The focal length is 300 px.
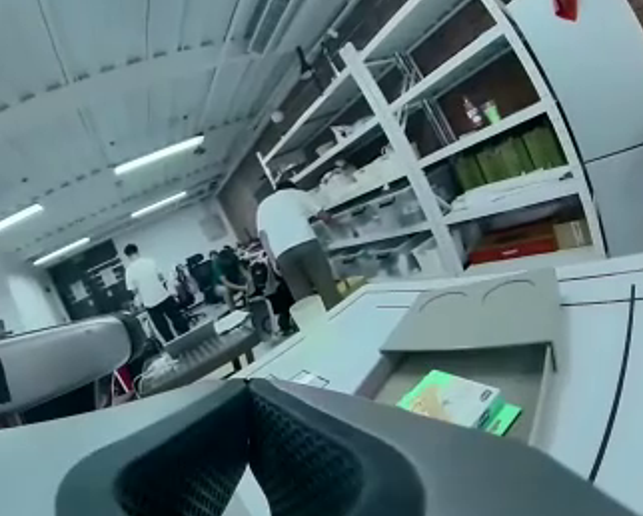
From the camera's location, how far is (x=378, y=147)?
9.342ft

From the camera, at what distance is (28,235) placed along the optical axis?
3.469m

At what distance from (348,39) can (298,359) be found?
294.2cm

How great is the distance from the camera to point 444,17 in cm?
176.6

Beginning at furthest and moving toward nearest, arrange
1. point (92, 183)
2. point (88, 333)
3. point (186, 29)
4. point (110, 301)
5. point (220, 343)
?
1. point (110, 301)
2. point (92, 183)
3. point (186, 29)
4. point (220, 343)
5. point (88, 333)

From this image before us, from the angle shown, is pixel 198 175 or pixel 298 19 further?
pixel 198 175

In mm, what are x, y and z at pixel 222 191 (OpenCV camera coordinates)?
(-1716, -1173, 5006)

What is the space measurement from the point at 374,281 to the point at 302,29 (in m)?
2.384

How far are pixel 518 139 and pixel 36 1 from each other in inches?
114.67

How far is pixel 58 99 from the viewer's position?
1.572 metres

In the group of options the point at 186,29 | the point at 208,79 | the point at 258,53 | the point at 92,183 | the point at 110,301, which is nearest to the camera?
the point at 186,29

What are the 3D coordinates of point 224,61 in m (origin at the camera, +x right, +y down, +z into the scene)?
(-0.813, -1.787, 2.290)

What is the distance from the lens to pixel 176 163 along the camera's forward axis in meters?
4.397

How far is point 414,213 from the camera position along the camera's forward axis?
2.199m

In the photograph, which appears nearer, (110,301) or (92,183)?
(92,183)

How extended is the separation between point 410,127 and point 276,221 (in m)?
1.409

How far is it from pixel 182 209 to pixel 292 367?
200.14 inches

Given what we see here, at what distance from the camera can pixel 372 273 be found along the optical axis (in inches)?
112.43

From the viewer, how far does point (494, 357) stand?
0.386m

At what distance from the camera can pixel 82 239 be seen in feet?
13.621

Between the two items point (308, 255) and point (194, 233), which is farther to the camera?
point (194, 233)

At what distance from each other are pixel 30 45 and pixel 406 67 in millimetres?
2767

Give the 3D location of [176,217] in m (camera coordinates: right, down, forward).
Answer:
(-2.551, -0.706, 4.895)
